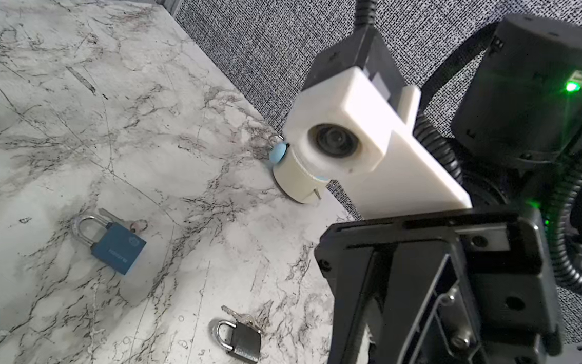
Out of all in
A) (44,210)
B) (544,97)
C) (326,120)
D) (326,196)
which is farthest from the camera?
(326,196)

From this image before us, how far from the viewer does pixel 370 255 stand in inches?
6.23

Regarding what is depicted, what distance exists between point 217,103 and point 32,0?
27.4cm

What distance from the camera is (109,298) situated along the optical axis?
0.274 metres

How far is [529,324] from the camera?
0.148 metres

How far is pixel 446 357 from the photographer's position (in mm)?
148

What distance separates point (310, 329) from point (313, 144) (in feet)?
1.053

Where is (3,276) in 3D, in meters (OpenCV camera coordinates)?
(-0.215, 0.066, 0.233)

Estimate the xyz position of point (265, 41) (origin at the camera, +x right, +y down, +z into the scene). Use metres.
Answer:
(-0.053, -0.249, 0.685)

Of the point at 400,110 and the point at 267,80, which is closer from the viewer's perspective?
the point at 400,110

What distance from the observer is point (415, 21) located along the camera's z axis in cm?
59.1

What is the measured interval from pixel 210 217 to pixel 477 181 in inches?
11.41

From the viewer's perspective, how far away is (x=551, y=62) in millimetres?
171

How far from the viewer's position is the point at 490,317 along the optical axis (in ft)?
0.506

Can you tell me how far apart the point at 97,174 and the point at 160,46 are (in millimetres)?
311

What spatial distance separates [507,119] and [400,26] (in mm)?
465

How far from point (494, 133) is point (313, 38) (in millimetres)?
512

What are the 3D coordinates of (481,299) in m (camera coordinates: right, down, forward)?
(0.081, 0.048, 0.153)

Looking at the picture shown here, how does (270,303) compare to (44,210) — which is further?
(270,303)

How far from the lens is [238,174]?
498mm

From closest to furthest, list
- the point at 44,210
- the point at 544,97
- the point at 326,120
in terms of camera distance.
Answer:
the point at 326,120 < the point at 544,97 < the point at 44,210

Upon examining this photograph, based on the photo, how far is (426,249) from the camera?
145 mm

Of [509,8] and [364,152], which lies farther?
[509,8]
